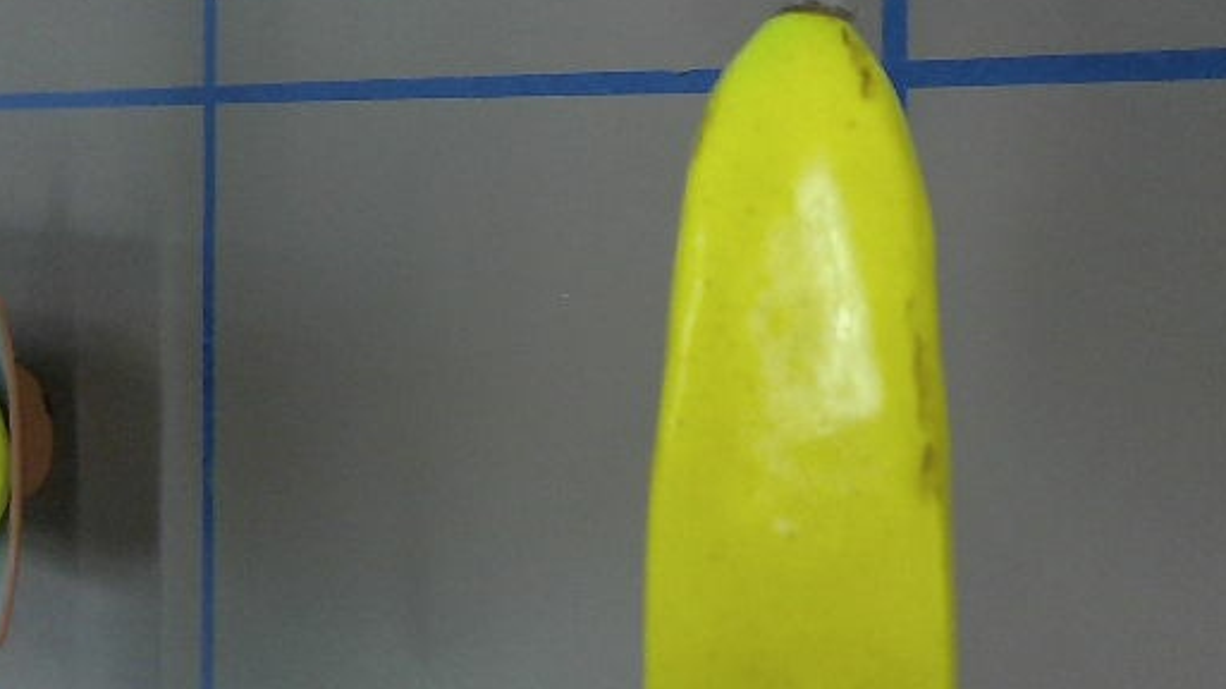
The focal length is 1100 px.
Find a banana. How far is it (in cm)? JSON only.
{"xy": [801, 608], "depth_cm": 12.4}
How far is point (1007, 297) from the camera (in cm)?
39.6
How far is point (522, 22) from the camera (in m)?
0.504
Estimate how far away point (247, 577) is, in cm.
61.0
